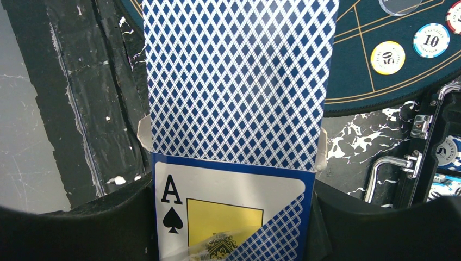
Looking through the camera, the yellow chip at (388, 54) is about 287 mm away.
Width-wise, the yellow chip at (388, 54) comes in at 41 mm.
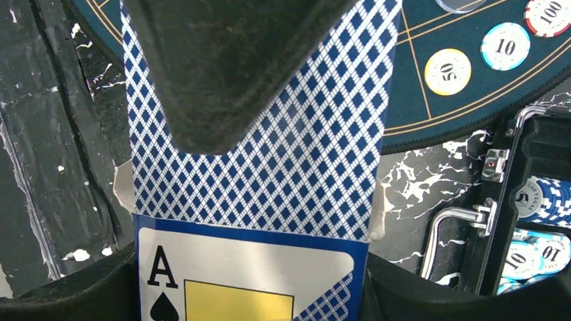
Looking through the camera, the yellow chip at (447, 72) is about 298 mm away.
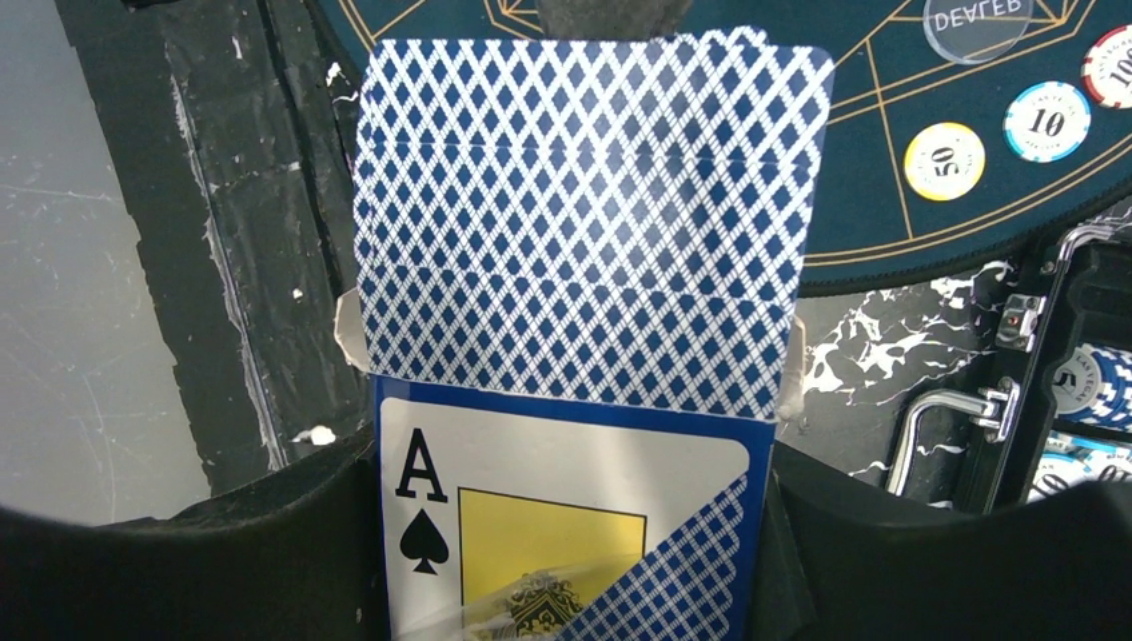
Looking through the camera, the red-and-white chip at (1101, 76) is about 292 mm away.
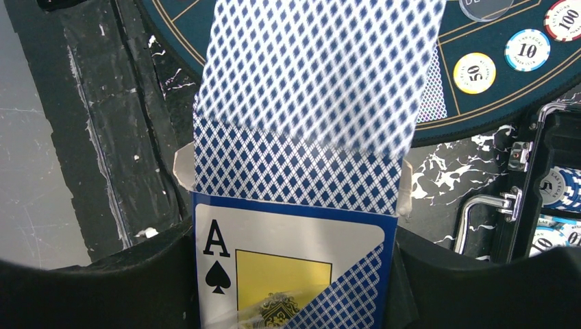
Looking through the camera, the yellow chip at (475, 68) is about 293 mm away.
